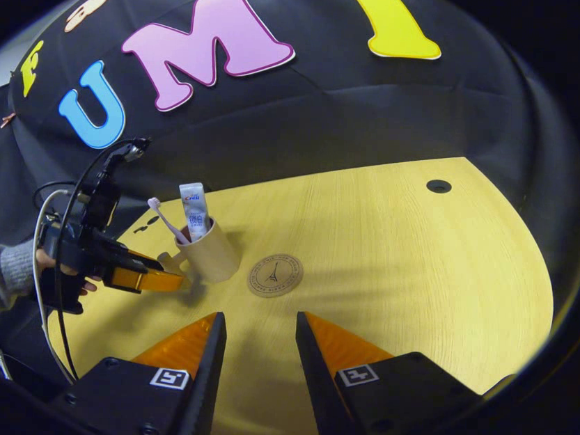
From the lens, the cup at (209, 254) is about 31.5 cm away.
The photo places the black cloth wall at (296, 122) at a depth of 44.9 cm.
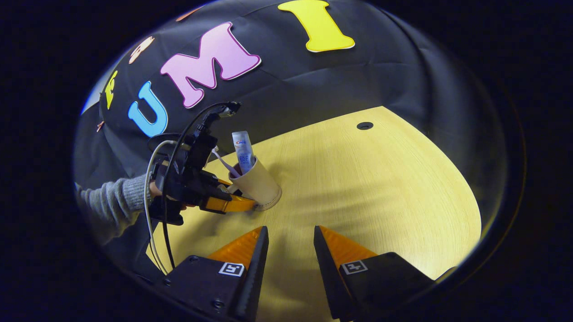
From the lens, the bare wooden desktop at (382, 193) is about 20.2 cm away.
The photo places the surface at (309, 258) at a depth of 16.8 cm.
